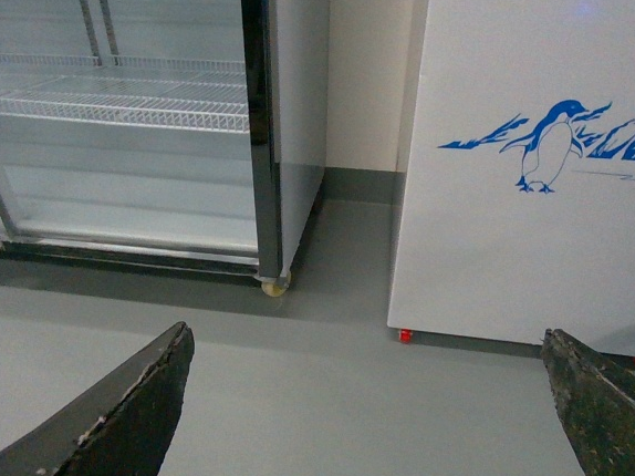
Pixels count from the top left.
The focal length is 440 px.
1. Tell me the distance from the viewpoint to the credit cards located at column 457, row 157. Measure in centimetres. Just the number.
not found
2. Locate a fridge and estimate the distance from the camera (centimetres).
column 550, row 165, 58 cm
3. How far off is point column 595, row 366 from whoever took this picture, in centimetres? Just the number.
8
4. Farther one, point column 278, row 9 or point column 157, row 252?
point column 157, row 252
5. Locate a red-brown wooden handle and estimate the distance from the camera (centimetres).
not in the image
